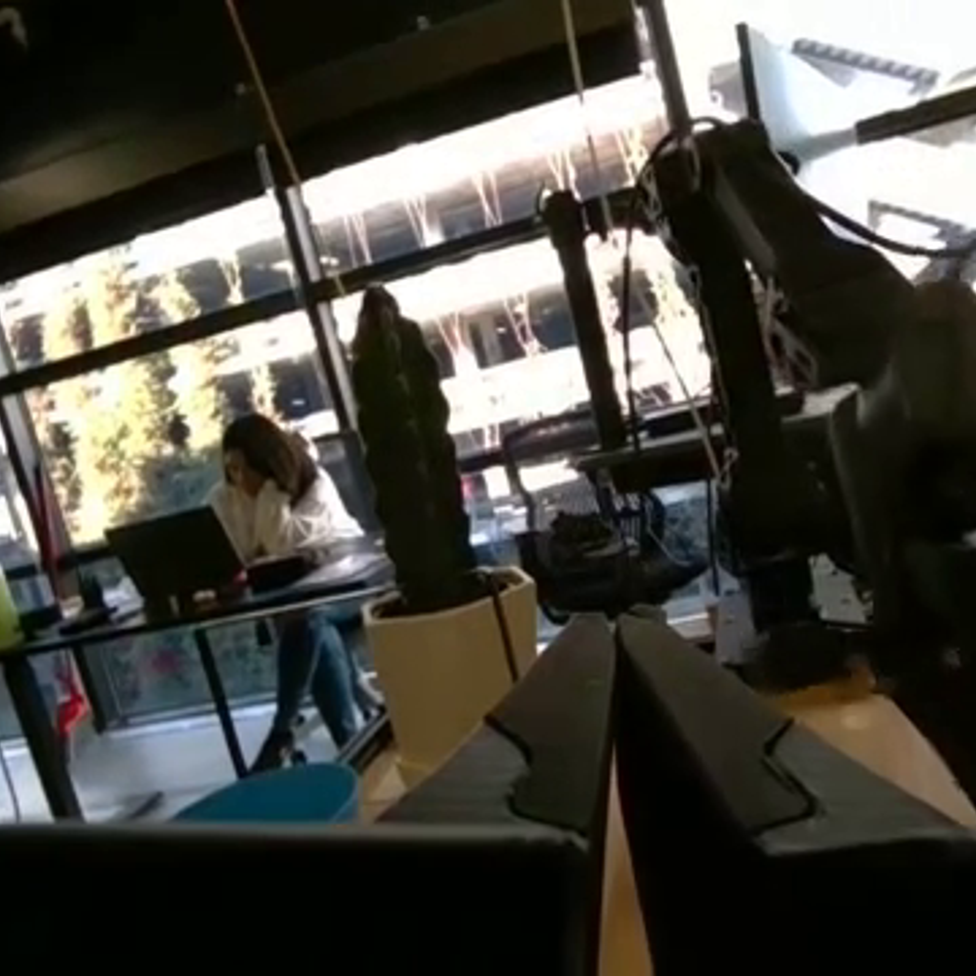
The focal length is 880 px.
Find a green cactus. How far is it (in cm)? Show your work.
Location: (397, 380)
Edge pixels: (367, 457), (452, 440)
Span in the image = √((452 − 367)² + (457 − 440)²) = 87 px
True span ≈ 6.4 cm
Depth = focal length × true span / span in the image = 880 × 6.4 / 87 = 64.7 cm
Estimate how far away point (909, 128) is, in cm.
296.8
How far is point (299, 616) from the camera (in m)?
2.78
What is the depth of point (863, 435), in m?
0.41
